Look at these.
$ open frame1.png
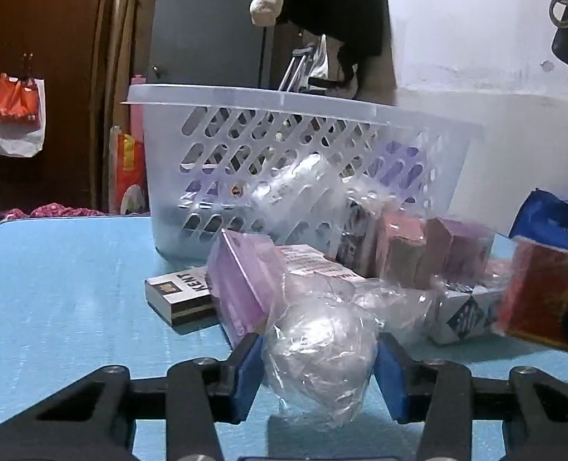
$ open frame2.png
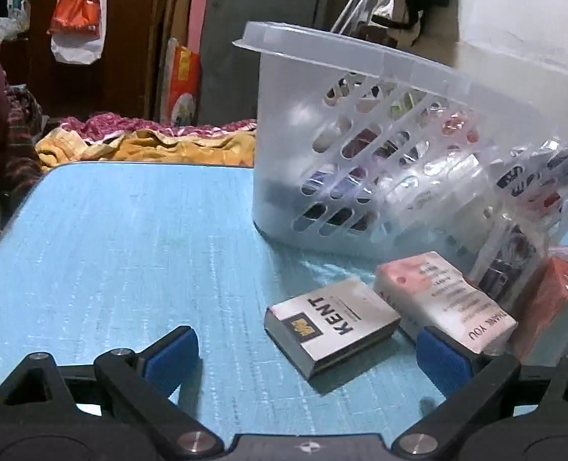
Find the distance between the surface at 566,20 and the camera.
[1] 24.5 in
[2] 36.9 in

1

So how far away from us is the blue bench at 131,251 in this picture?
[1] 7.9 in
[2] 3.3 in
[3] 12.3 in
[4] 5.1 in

1

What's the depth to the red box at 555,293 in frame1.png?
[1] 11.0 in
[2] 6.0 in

2

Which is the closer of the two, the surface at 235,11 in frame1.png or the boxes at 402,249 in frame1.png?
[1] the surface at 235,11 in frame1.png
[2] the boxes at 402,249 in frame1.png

2

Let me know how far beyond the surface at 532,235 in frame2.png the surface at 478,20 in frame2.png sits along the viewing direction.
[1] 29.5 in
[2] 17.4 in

1

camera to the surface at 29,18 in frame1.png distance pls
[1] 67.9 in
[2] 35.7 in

1

